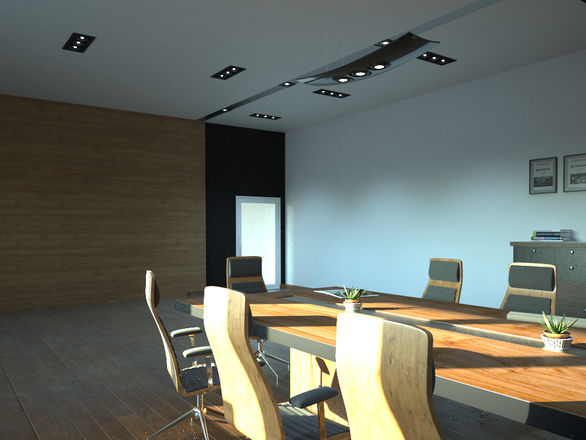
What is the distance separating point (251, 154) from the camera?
1158cm

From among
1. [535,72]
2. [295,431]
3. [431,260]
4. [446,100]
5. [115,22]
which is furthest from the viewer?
[446,100]

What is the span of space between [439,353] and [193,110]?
8438 mm

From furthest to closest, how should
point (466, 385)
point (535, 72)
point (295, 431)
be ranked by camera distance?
point (535, 72), point (295, 431), point (466, 385)

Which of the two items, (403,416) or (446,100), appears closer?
(403,416)

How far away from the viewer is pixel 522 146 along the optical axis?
7.24 meters

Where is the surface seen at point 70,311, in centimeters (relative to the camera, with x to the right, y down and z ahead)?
(-383, 117, 874)

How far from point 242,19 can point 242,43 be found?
0.74m

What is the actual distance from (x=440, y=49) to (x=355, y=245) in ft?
14.6

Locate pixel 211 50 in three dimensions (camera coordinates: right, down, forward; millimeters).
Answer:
(-1057, -2495, 6568)

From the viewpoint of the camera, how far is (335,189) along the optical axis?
10.6 metres

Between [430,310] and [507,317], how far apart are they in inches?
22.8

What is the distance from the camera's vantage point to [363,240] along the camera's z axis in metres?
9.97

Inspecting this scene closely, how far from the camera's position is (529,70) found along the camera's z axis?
7145 mm

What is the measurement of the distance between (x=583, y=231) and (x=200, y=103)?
6597 millimetres

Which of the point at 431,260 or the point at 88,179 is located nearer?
the point at 431,260

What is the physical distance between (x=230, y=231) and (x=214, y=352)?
891cm

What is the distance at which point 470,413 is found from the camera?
384cm

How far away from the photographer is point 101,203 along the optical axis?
9.59 m

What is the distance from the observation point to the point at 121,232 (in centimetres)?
982

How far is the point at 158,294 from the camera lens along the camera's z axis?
3.09m

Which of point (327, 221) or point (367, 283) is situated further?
point (327, 221)

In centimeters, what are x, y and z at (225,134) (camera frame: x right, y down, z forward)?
(-149, -239, 1120)
